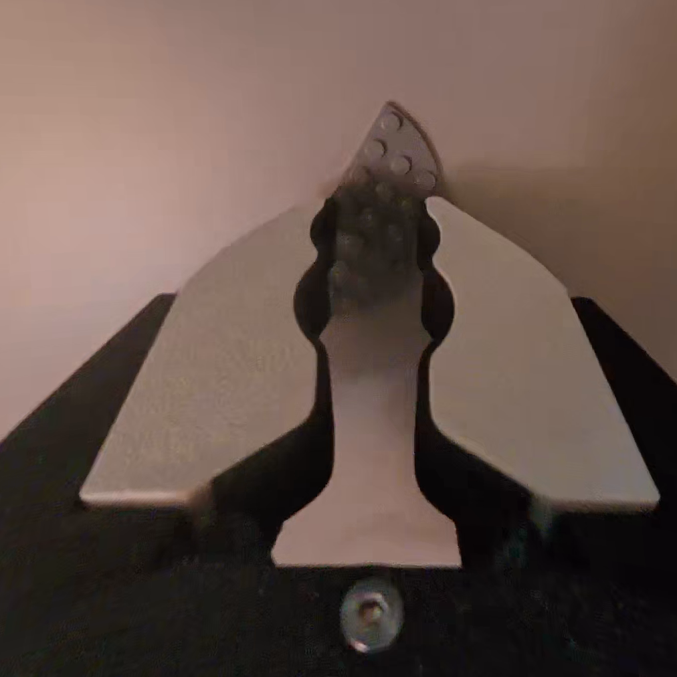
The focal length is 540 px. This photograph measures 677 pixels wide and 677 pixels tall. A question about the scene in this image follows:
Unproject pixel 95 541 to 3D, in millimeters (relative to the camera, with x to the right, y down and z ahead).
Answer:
(-25, 21, 65)

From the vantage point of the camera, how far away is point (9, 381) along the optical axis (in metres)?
0.17

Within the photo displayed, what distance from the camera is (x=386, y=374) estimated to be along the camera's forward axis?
16.7 centimetres

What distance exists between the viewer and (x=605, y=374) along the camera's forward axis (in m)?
0.08

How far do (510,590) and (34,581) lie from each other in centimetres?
4.7

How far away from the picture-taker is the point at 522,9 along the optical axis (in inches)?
4.80

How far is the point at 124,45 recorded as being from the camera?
131 mm

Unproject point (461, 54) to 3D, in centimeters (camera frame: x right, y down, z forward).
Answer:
(3.3, -7.4, 12.7)

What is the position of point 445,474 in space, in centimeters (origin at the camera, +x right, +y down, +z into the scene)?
(1.5, 1.7, 7.5)

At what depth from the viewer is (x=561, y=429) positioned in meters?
0.07

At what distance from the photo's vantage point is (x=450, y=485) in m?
0.07

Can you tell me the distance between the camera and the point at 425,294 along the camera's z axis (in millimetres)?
102

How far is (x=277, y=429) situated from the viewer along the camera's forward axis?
0.07 meters
